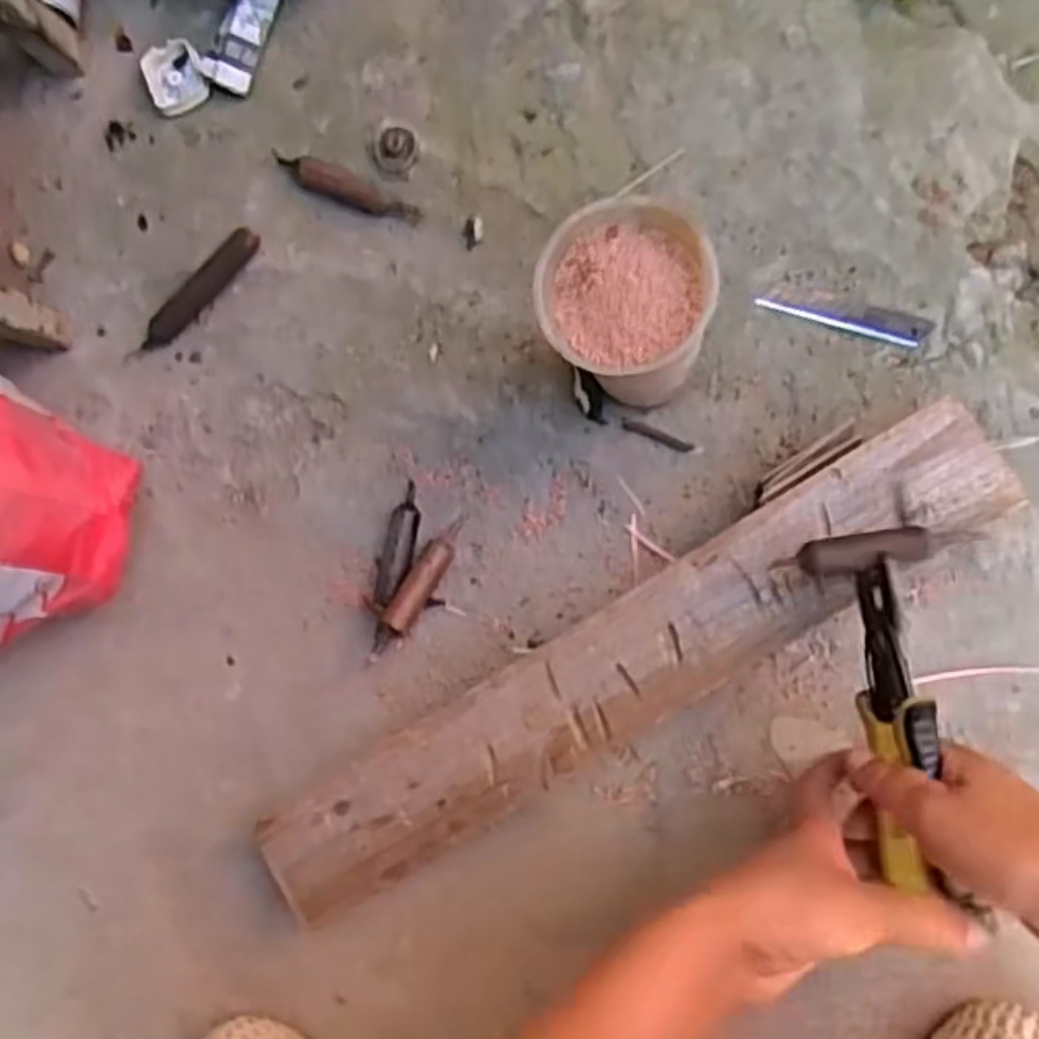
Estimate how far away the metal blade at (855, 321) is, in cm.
57.6
